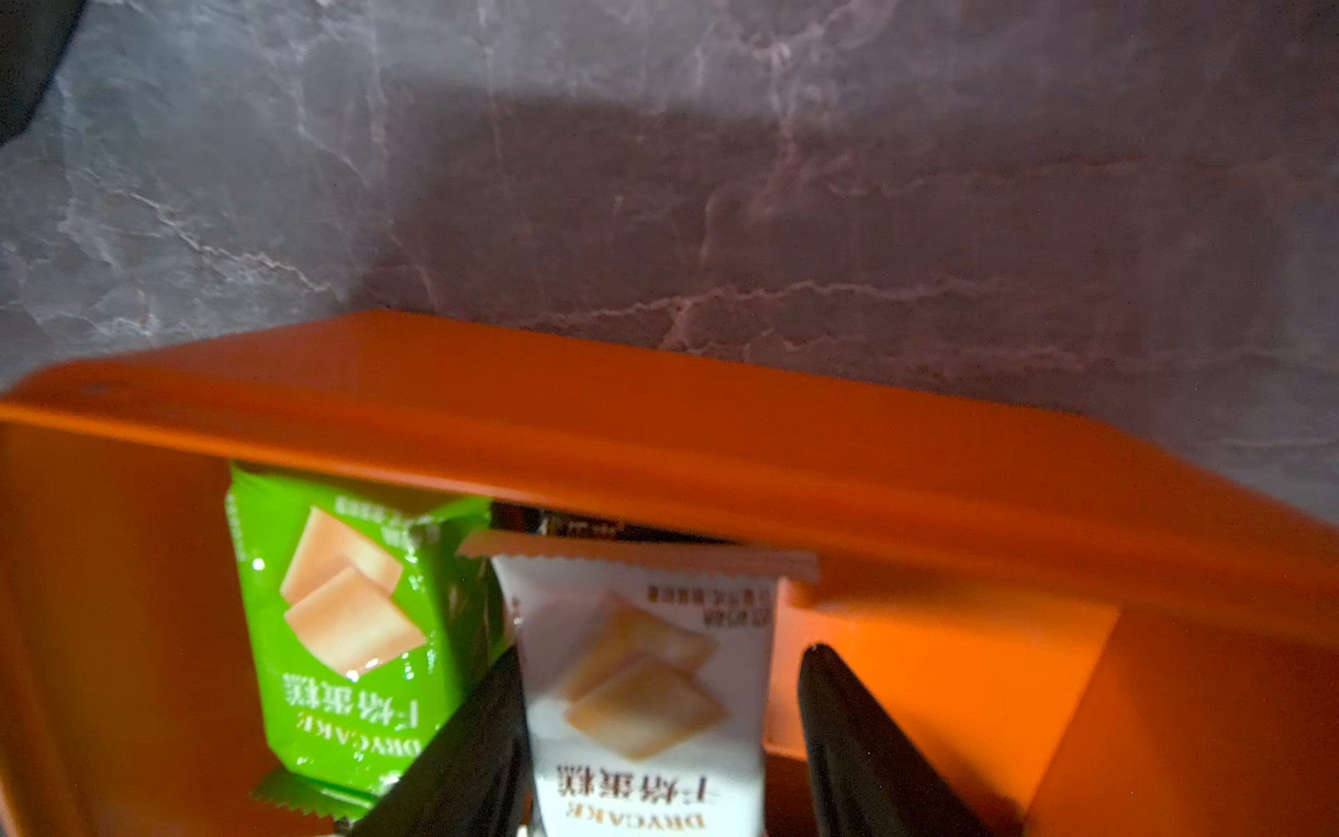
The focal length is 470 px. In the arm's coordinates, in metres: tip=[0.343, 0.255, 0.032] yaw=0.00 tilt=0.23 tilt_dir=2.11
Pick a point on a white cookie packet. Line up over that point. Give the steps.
White cookie packet: at (646, 724)
Spot straight below the gripper: (664, 678)
Offset right in the picture ≈ -0.001 m
Offset up in the picture ≈ 0.008 m (measured in the arm's xy plane; from this camera angle, the point appears below the landing spot)
Picture right, in the arm's axes = (cos(yaw), sin(yaw)) = (cos(0.00), sin(0.00)) = (1.000, 0.000)
Picture up, in the arm's axes = (-sin(yaw), cos(yaw)) = (0.000, 1.000)
Move = offset right * picture right + offset up * picture up = -0.001 * (1.000, 0.000) + 0.008 * (0.000, 1.000) = (-0.001, 0.008) m
Target = tip + move = (0.343, 0.255) + (-0.001, 0.008) = (0.342, 0.263) m
Distance to move = sqrt((-0.001)^2 + 0.008^2) = 0.008 m
Already lined up (within 0.02 m)? 0.008 < 0.02, so yes
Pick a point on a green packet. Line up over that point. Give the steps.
Green packet: at (340, 616)
Spot straight below the gripper: (664, 678)
Offset right in the picture ≈ -0.057 m
Offset up in the picture ≈ 0.018 m
Picture right, in the arm's axes = (cos(yaw), sin(yaw)) = (cos(0.00), sin(0.00)) = (1.000, 0.000)
Picture up, in the arm's axes = (-sin(yaw), cos(yaw)) = (0.000, 1.000)
Move = offset right * picture right + offset up * picture up = -0.057 * (1.000, 0.000) + 0.018 * (0.000, 1.000) = (-0.057, 0.018) m
Target = tip + move = (0.343, 0.255) + (-0.057, 0.018) = (0.286, 0.273) m
Distance to move = sqrt((-0.057)^2 + 0.018^2) = 0.060 m
Already lined up (within 0.02 m)? 0.060 >= 0.02, so no
